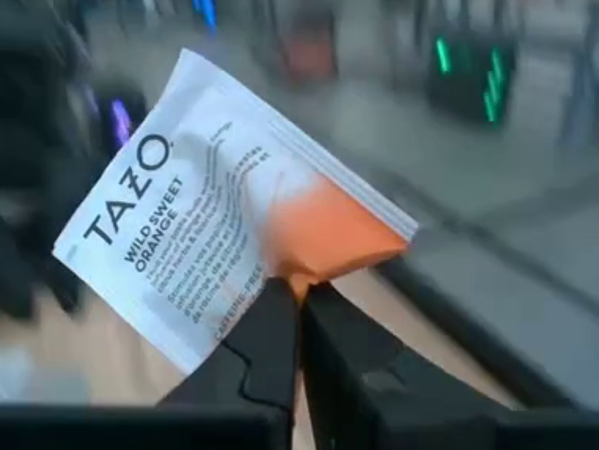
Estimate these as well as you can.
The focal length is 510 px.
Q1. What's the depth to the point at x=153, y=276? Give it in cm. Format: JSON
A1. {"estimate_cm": 12}

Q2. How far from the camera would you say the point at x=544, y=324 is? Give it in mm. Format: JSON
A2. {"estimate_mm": 1946}

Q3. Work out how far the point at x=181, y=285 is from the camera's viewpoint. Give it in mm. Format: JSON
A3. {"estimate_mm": 120}

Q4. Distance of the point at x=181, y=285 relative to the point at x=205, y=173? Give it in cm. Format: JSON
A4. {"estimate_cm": 3}

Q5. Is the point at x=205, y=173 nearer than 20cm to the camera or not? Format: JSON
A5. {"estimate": true}

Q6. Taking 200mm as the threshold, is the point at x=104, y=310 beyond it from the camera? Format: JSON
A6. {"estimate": true}

